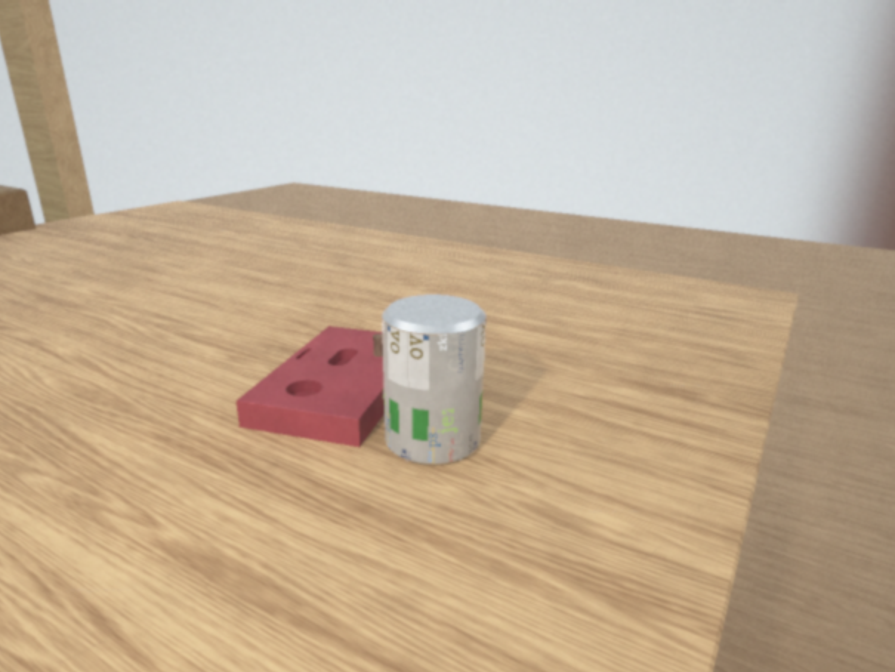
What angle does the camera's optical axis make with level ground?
22 degrees.
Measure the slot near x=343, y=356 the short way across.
1.9 centimetres.
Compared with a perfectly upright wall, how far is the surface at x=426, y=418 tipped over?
0 degrees.
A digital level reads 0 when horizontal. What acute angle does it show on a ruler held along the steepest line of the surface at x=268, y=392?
0 degrees.
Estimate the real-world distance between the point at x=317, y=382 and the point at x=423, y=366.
14.2 centimetres.
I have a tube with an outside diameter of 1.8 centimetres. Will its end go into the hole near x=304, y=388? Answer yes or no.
Yes.
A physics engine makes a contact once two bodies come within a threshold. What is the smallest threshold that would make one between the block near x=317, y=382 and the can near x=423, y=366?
1.4 centimetres.
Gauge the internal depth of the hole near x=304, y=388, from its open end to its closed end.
1.1 centimetres.
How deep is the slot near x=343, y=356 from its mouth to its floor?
1.1 centimetres.
